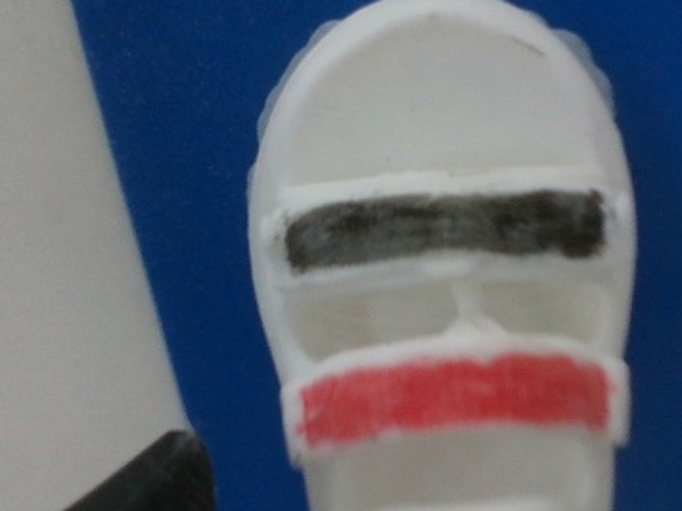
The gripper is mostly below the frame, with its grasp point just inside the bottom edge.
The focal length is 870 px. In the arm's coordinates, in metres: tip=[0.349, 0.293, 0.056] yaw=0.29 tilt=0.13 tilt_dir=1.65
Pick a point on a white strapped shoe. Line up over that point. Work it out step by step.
White strapped shoe: at (445, 305)
Going straight down, the gripper lands at: (474, 494)
Offset right in the image ~ -0.004 m
Offset up in the image ~ 0.026 m
Image right, in the arm's axes = (cos(yaw), sin(yaw)) = (cos(0.29), sin(0.29)) = (0.958, 0.286)
Image up, in the arm's axes = (-sin(yaw), cos(yaw)) = (-0.286, 0.958)
Move = offset right * image right + offset up * image up = -0.004 * (0.958, 0.286) + 0.026 * (-0.286, 0.958) = (-0.011, 0.024) m
Target = tip + move = (0.349, 0.293) + (-0.011, 0.024) = (0.338, 0.317) m
Distance to move = sqrt((-0.011)**2 + 0.024**2) = 0.026 m
Lined up already (within 0.02 m)? 0.026 >= 0.02, so no
